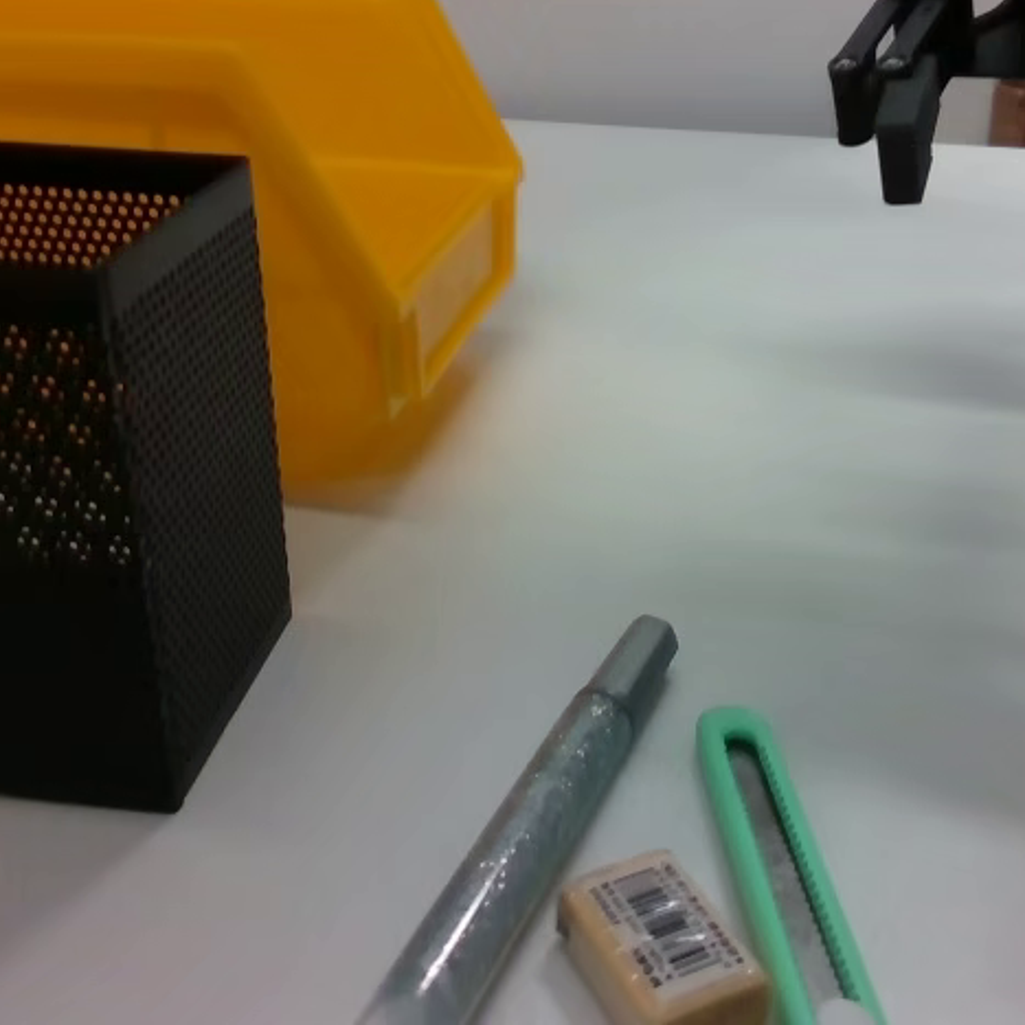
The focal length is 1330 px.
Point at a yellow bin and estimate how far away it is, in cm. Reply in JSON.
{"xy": [330, 75], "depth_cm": 43.4}
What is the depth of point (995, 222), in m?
0.588
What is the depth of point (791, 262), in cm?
54.3
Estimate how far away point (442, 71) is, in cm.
42.8
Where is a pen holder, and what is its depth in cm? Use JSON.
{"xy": [75, 565], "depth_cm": 23.3}
